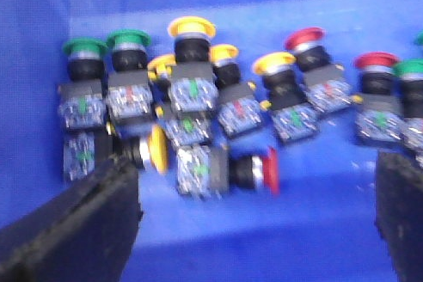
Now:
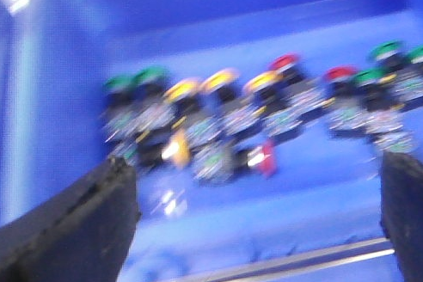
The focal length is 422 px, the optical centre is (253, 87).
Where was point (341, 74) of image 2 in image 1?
[378, 62]
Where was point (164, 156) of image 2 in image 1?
[138, 156]
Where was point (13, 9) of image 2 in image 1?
out of view
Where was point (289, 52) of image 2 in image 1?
[310, 24]
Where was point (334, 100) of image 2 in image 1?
[365, 97]
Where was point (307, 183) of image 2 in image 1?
[320, 203]
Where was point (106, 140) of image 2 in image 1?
[61, 126]
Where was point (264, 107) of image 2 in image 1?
[273, 100]
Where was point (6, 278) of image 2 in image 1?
on the gripper
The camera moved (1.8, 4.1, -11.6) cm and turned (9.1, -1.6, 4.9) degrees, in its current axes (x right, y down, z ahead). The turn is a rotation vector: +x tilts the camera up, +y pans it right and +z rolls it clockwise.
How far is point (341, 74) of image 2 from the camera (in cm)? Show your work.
Same point in image 1: (378, 62)
Lens distortion: small
Without the rotation = (378, 62) rotated by (-9.1, 1.6, -4.9) degrees = (391, 118)
Shift in x = 391 - 341 = 50 px
Pixels from centre = 391 - 253 = 138 px
Depth = (focal length * move right - pixels from centre * move ahead) / shift = (422 * 1.8 - 138 * (-11.6)) / 50 = (759.6 - (-1600.8)) / 50 = 2360.4 / 50 = 47.2 cm
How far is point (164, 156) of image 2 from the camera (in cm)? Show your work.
Same point in image 1: (138, 156)
Lens distortion: small
Without the rotation = (138, 156) rotated by (-9.1, 1.6, -4.9) degrees = (156, 236)
Shift in y = 236 - 156 = 80 px
Pixels from centre = 236 - 87 = 149 px
Depth = (focal length * move down - pixels from centre * move ahead) / shift = (422 * 4.1 - 149 * (-11.6)) / 80 = (1730.2 - (-1728.4)) / 80 = 3458.6 / 80 = 43.2 cm
